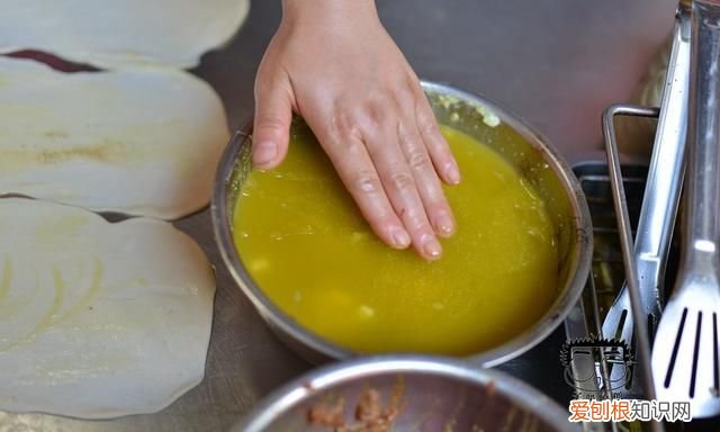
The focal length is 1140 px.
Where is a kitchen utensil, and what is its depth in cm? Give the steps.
Position in the image: (656, 212)
Endpoints: (622, 394), (686, 9)
Span in pixels = √((686 − 622)² + (394 − 9)²) = 390 px
Real span ≈ 22.7 cm
Distance = focal length × real span ÷ span in pixels = 1140 × 22.7 ÷ 390 = 66.4 cm
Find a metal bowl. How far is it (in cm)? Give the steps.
Position in the image: (492, 136)
Endpoints: (218, 244), (586, 204)
Span in pixels = √((586 − 218)² + (244 − 204)²) = 370 px
Real span ≈ 22.6 cm
Distance = focal length × real span ÷ span in pixels = 1140 × 22.6 ÷ 370 = 69.6 cm
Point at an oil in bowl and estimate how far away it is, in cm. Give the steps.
Position in the image: (385, 279)
Endpoints: (234, 236), (556, 277)
Span in pixels = √((556 − 234)² + (277 − 236)²) = 325 px
Real span ≈ 19.3 cm
Distance = focal length × real span ÷ span in pixels = 1140 × 19.3 ÷ 325 = 67.7 cm
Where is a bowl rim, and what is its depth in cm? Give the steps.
Position in the image: (480, 357)
Endpoints: (221, 245), (592, 239)
Span in pixels = √((592 − 221)² + (245 − 239)²) = 371 px
Real span ≈ 20.6 cm
Distance = focal length × real span ÷ span in pixels = 1140 × 20.6 ÷ 371 = 63.3 cm
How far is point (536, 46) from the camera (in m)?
0.92
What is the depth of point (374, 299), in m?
0.66
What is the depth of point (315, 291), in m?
0.66
